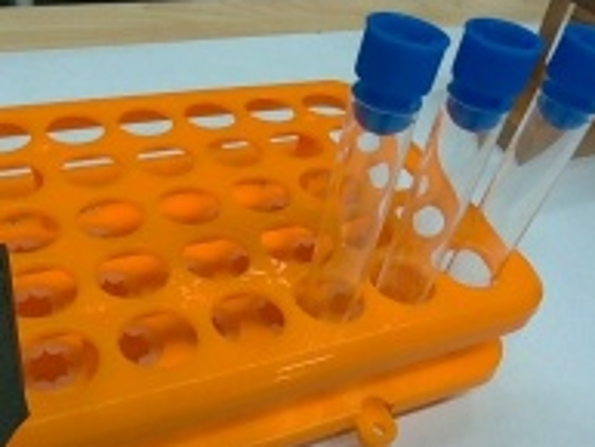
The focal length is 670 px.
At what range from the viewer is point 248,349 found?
0.154 metres

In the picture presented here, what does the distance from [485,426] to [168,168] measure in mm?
127

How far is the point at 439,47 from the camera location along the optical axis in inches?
4.94

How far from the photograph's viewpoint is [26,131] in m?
0.208

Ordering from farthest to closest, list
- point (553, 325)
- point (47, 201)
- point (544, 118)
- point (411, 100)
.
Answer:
point (553, 325) > point (47, 201) > point (544, 118) > point (411, 100)

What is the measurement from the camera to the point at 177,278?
0.167 m

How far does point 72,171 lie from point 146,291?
0.165ft

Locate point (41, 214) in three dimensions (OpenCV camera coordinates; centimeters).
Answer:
(-6.9, -0.2, 18.0)

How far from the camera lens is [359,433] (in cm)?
18.1

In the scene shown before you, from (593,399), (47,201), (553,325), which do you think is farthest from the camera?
(553,325)

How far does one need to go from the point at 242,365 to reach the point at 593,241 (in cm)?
20.1

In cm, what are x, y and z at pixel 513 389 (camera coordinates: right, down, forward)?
(7.1, 5.5, 22.1)

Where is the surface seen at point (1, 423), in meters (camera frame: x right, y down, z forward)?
(-0.036, 0.025, 0.080)

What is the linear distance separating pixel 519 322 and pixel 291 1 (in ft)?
1.203

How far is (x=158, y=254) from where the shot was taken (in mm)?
174

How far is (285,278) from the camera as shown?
0.572ft

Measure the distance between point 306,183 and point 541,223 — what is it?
0.133 m

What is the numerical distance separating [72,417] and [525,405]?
147 millimetres

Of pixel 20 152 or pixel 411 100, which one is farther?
pixel 20 152

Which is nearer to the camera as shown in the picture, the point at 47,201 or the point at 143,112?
the point at 47,201

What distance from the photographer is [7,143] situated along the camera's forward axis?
215 mm

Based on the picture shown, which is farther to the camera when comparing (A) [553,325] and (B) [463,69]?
(A) [553,325]

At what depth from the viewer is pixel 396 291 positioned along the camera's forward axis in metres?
0.178
